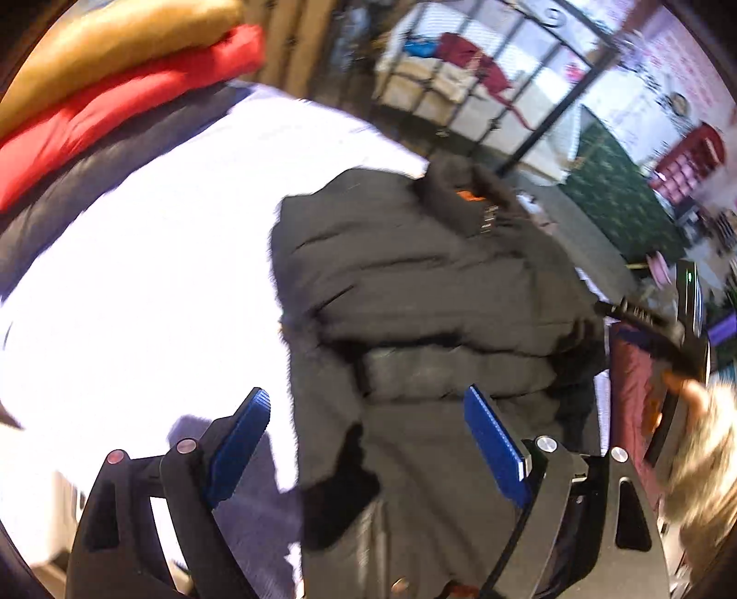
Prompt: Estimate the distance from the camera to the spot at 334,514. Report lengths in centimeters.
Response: 18.0

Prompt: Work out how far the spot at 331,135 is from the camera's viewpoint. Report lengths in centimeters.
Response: 37.1

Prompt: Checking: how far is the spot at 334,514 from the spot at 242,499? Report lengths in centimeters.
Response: 7.7

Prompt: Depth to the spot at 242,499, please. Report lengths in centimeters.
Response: 17.6

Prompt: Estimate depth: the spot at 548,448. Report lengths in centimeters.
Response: 6.7

